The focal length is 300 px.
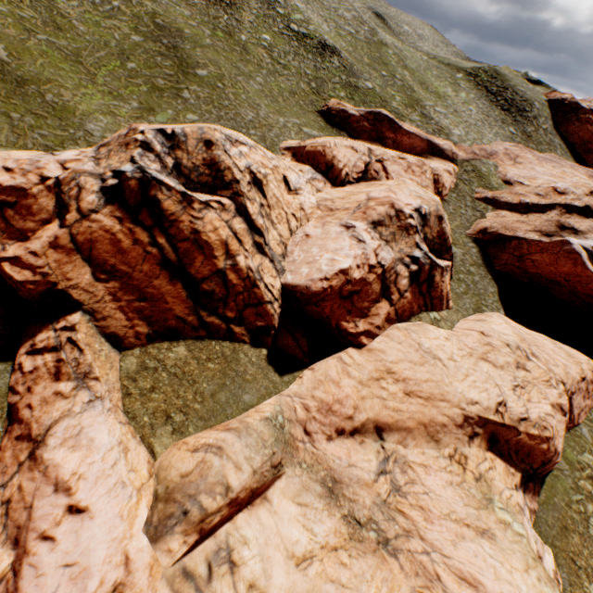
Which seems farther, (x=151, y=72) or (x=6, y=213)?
(x=151, y=72)

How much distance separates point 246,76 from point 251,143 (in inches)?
740

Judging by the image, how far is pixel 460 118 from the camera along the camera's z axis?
1796 inches

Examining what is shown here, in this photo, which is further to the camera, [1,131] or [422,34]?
[422,34]

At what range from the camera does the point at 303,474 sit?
14.5 meters

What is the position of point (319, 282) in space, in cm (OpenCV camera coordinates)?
(131, -83, 1717)

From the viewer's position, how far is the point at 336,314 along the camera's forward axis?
18438 mm

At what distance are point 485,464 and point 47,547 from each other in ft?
64.3

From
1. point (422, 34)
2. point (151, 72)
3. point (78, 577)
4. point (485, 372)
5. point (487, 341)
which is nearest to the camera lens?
point (78, 577)

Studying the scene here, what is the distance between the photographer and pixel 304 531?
12516mm

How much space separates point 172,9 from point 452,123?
3850 centimetres

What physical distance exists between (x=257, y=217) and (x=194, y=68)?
22778 millimetres

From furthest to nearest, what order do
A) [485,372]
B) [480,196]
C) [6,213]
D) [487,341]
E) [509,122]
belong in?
[509,122] → [480,196] → [487,341] → [485,372] → [6,213]

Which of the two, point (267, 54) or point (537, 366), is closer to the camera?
point (537, 366)

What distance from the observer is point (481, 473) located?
51.1 feet

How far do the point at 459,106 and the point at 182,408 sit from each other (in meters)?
58.5

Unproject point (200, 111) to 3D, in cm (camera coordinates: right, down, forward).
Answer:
(-866, -1670, 2678)

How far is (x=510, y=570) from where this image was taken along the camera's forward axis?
37.4ft

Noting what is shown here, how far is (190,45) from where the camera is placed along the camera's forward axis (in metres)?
31.3

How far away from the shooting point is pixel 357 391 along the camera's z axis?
1667 centimetres

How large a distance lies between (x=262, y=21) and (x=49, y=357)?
46.6 meters

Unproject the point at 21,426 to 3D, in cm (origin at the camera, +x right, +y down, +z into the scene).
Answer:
(-1149, 544, 1240)

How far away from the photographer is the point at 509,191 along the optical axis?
116 feet
